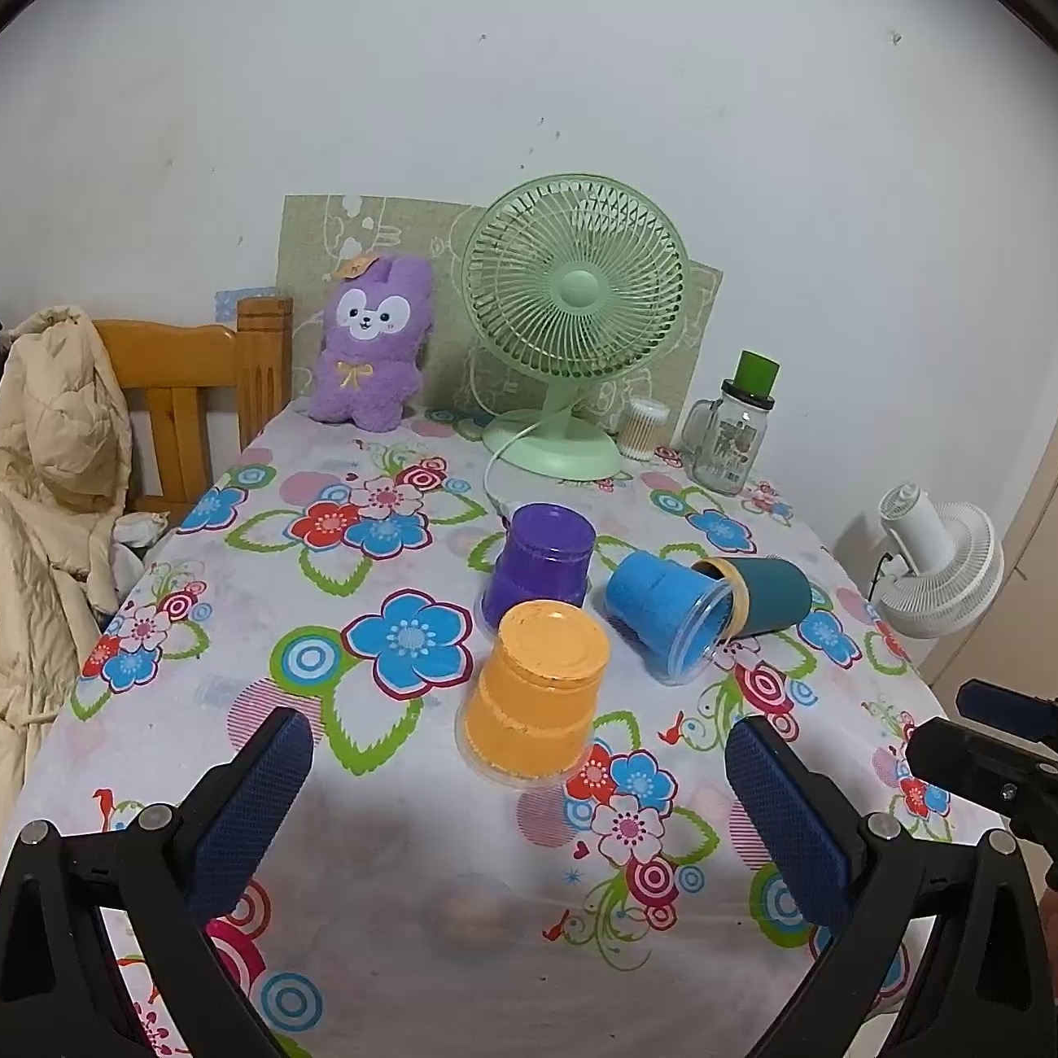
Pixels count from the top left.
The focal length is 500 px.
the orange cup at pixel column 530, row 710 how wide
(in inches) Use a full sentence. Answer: A grasp on the orange cup at pixel column 530, row 710 requires a jaw opening of about 2.3in.
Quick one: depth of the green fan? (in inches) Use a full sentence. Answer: Along the camera's viewing axis, the green fan is 15.1in out.
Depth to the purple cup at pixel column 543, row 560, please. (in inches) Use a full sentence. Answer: The distance from the camera to the purple cup at pixel column 543, row 560 is 11.5in.
